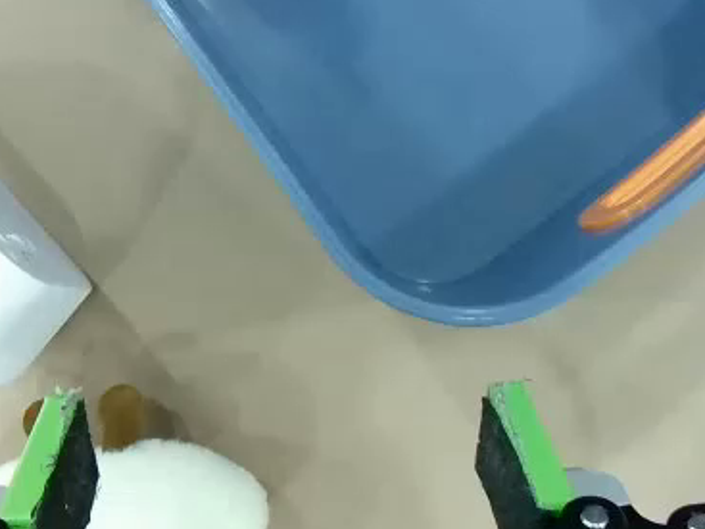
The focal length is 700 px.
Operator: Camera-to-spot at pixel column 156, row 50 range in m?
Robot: The spot at pixel column 156, row 50 sits about 0.249 metres away.
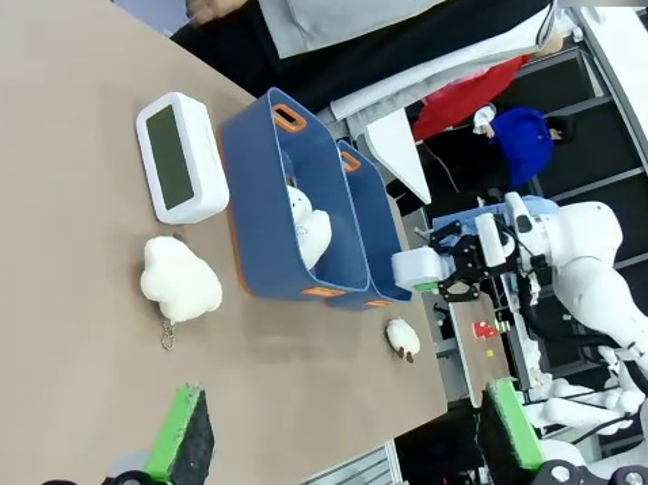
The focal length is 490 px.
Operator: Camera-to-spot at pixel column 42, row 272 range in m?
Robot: The spot at pixel column 42, row 272 sits about 0.362 metres away.
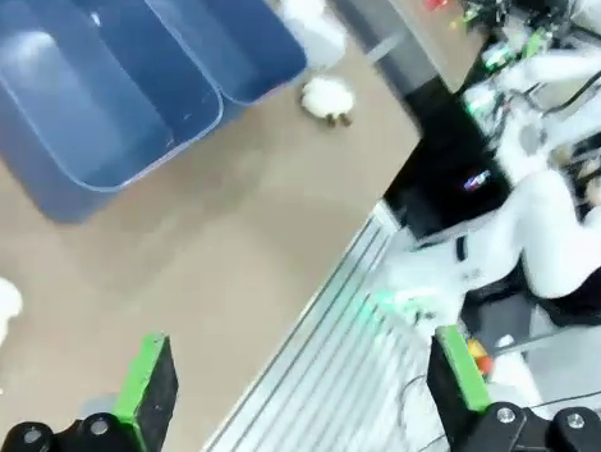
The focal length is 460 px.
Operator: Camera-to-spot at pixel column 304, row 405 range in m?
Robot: The spot at pixel column 304, row 405 sits about 0.705 metres away.
